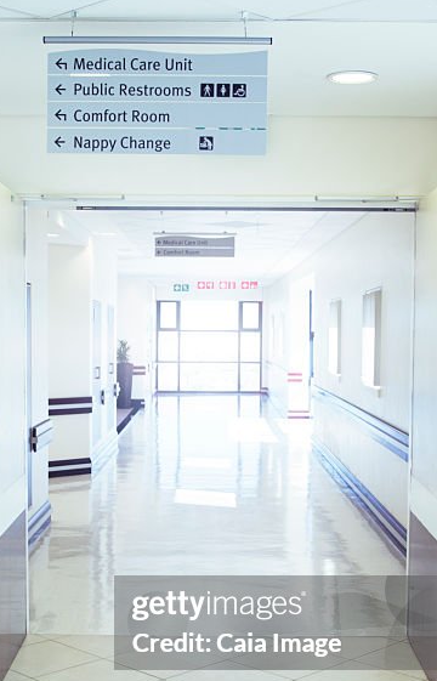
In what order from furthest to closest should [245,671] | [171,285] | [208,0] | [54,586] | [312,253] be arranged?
[171,285] > [312,253] > [54,586] > [245,671] > [208,0]

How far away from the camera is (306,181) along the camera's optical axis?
5444mm

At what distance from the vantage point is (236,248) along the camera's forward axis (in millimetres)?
14335

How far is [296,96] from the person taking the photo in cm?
508

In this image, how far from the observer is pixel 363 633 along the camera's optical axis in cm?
570

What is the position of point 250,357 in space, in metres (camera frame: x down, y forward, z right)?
(0.52, 29.55, 0.95)

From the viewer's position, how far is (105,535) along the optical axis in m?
8.30

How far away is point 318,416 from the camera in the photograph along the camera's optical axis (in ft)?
49.7

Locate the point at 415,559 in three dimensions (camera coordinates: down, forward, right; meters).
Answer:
(1.21, 5.46, 1.10)

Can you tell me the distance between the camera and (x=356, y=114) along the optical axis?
5444mm

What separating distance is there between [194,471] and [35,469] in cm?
349

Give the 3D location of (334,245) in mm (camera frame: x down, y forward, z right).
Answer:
(-1185, 12669, 1461)

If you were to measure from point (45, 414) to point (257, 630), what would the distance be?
441 centimetres

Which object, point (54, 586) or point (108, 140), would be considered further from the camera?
point (54, 586)

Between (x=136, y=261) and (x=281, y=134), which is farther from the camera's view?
(x=136, y=261)

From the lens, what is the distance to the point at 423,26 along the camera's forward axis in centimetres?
408

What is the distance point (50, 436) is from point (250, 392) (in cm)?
2067

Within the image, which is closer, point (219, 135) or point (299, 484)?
point (219, 135)

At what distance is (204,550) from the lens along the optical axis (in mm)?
7668

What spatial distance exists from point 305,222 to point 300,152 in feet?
19.3

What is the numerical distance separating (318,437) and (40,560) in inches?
320

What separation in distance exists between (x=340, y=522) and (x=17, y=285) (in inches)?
184

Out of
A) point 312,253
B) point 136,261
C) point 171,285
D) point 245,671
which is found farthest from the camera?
point 171,285
